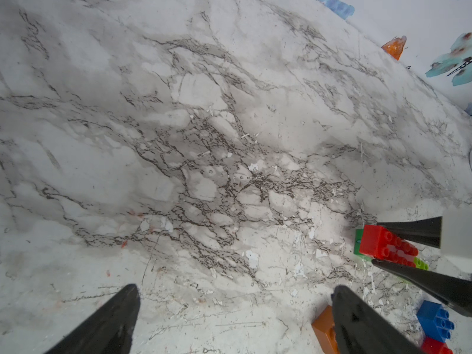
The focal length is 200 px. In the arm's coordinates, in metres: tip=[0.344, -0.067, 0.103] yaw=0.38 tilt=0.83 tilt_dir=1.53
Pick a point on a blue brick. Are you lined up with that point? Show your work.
Blue brick: at (433, 316)
Going straight down, the gripper lands at: (191, 267)
Gap right in the image ≈ 0.321 m
Gap up in the image ≈ -0.071 m
Image right, in the arm's axes = (cos(yaw), sin(yaw)) = (cos(0.38), sin(0.38)) = (0.929, 0.371)
Image up, in the arm's axes = (-sin(yaw), cos(yaw)) = (-0.371, 0.929)
Move = gap right * image right + gap up * image up = 0.321 * (0.929, 0.371) + (-0.071) * (-0.371, 0.929) = (0.325, 0.053) m
Goal = tip + move = (0.344, -0.067) + (0.325, 0.053) = (0.669, -0.014) m
Distance to move = sqrt(0.325^2 + 0.053^2) = 0.329 m
Lined up (within 0.02 m)? 0.329 >= 0.02, so no
